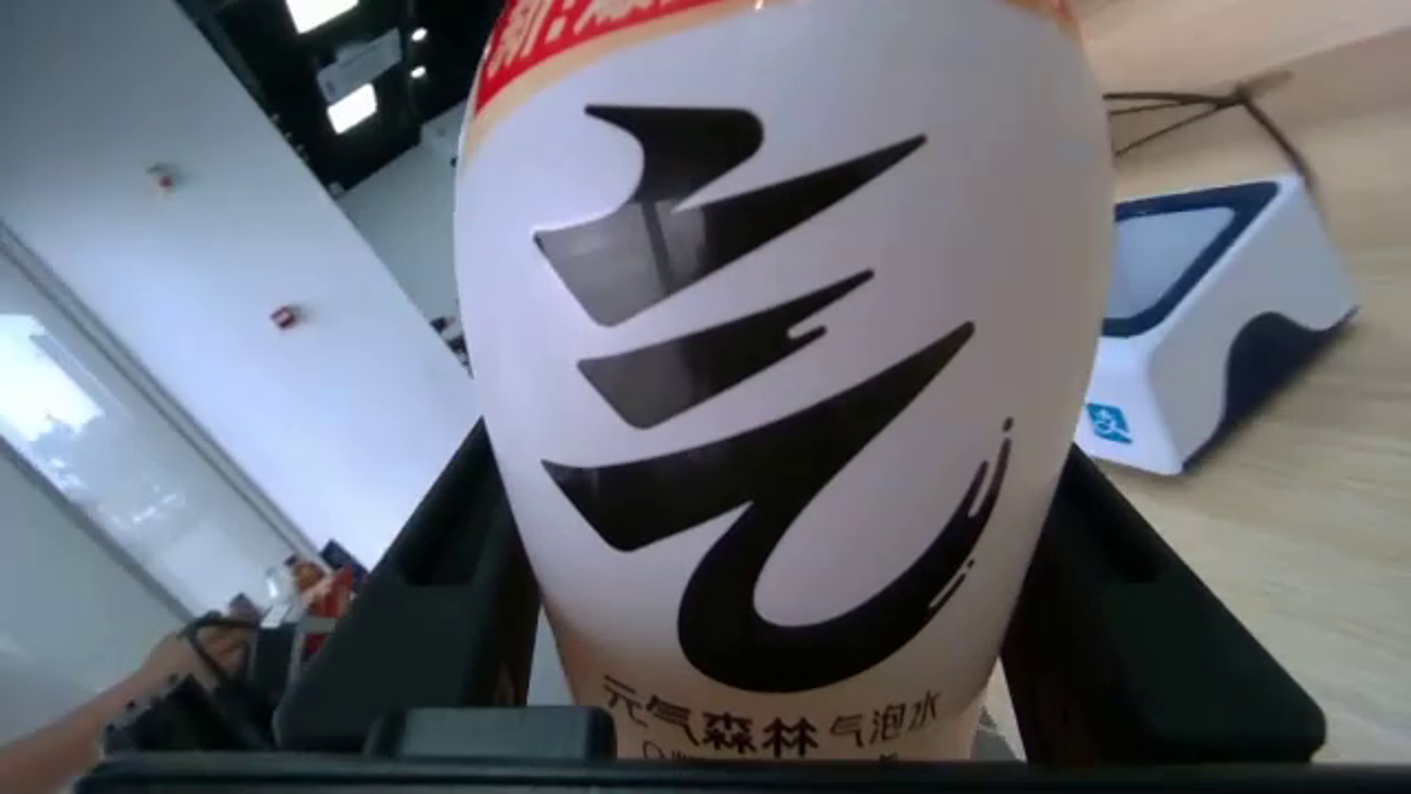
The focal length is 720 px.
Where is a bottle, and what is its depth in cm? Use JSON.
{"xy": [785, 186], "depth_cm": 5.7}
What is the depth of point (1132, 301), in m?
0.292
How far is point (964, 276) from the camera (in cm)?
6.1
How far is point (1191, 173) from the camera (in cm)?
50.2
